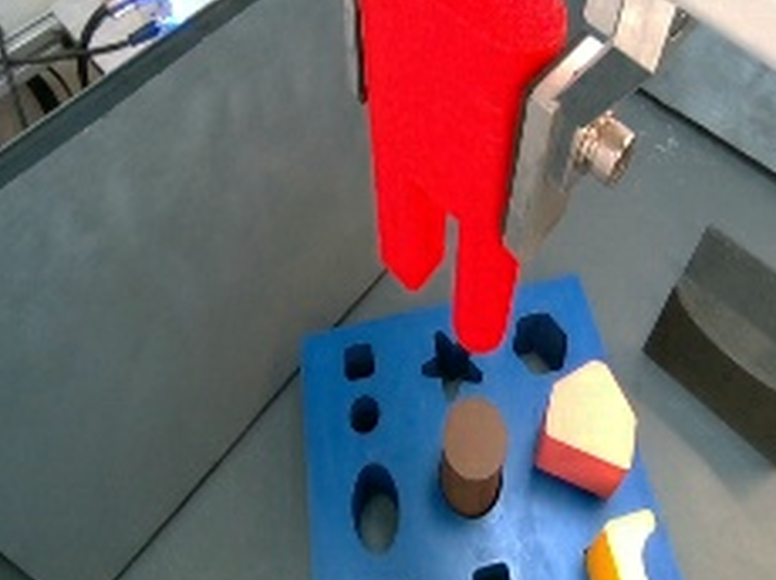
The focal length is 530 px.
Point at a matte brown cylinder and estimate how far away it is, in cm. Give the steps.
Position in the image: (474, 436)
Edges: (445, 455), (505, 461)
Apparent size = √((505 − 445)² + (461 − 455)²) = 60 px
Real size ≈ 3.6 cm
Distance from the camera = focal length × real size / apparent size = 530 × 3.6 / 60 = 31.8 cm
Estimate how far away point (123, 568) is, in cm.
37.9
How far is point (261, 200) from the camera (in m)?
0.43
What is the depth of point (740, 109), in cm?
55.0
